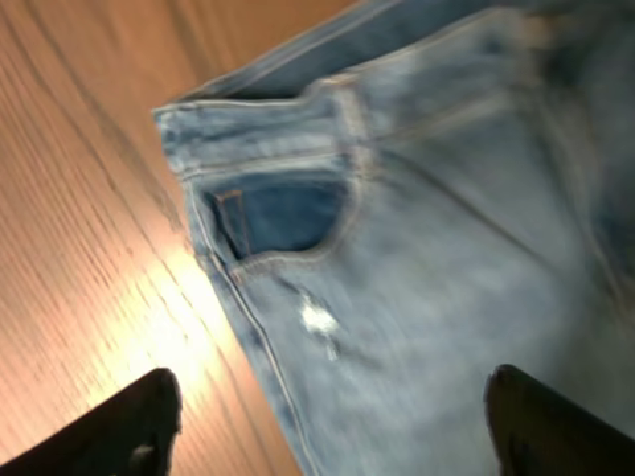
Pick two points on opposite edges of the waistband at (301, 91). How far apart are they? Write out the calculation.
Physical size ≈ 21.1 cm
Endpoints: (160, 131), (528, 27)
Size in the image = sqrt((528 - 160)^2 + (131 - 27)^2) = 382 px
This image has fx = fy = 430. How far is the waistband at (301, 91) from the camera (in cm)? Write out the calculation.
Depth = focal length * physical size / size in the image = 430 * 21.1 / 382 = 23.8 cm
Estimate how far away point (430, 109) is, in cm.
23.9
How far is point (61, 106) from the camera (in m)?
0.239
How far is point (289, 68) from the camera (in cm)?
23.5
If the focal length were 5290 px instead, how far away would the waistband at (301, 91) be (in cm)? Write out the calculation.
Depth = focal length * physical size / size in the image = 5290 * 21.1 / 382 = 292.2 cm
